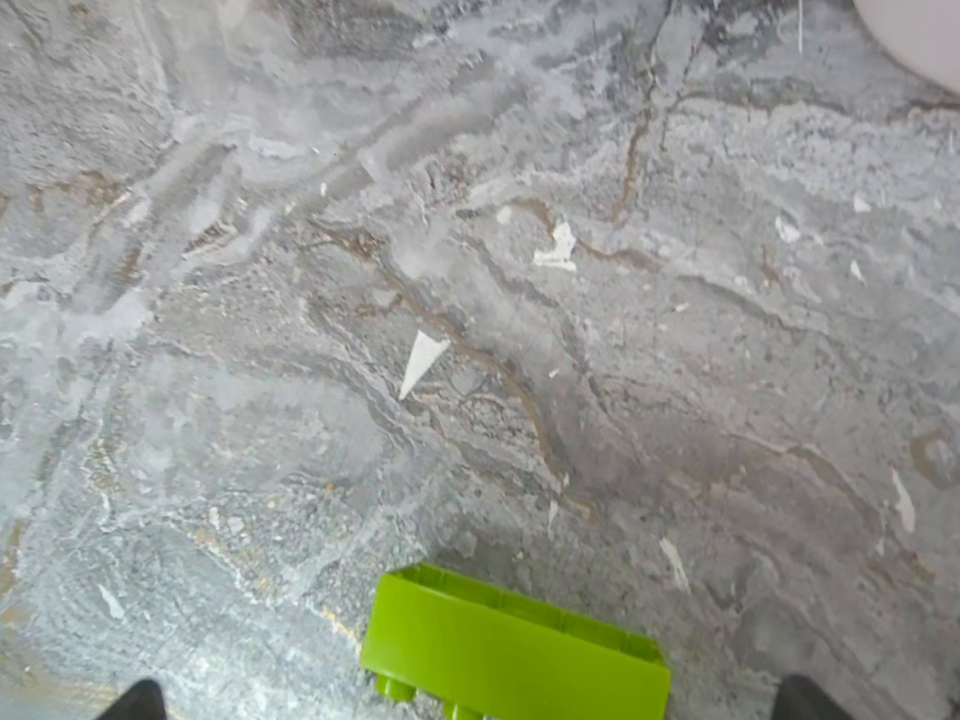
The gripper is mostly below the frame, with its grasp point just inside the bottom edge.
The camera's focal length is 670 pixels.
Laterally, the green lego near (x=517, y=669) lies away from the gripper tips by 1.2 centimeters to the right.
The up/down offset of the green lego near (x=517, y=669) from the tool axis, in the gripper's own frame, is 3.3 centimeters down.
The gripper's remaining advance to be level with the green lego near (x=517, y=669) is 3.2 centimeters.
